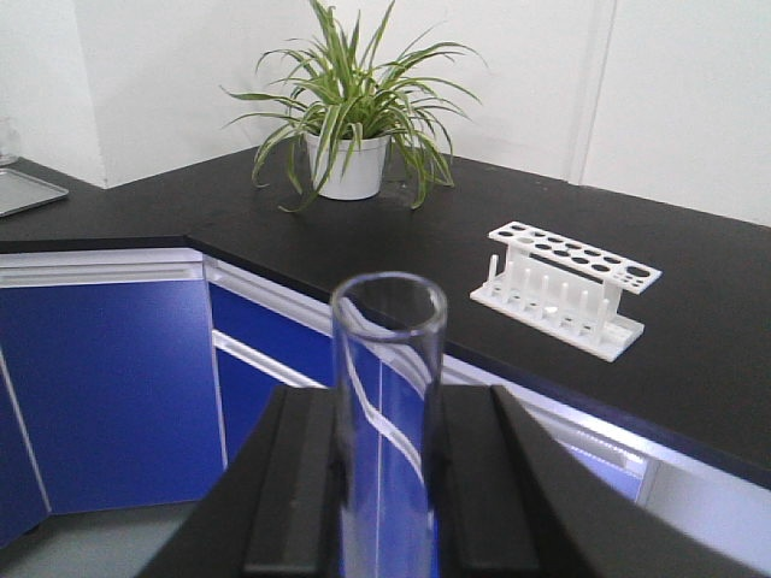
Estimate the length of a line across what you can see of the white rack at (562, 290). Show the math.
Physical size ≈ 13.8 cm
Opposite edges: (547, 333), (581, 242)
Size in pixels = √((581 − 547)² + (333 − 242)²) = 97 px
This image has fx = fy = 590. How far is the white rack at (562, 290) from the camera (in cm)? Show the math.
Depth = focal length × physical size / size in pixels = 590 × 13.8 / 97 = 83.9 cm
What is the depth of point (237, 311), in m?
1.090
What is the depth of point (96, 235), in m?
1.019
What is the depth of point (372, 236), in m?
1.056
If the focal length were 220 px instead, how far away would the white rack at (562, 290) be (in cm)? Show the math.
Depth = focal length × physical size / size in pixels = 220 × 13.8 / 97 = 31.3 cm
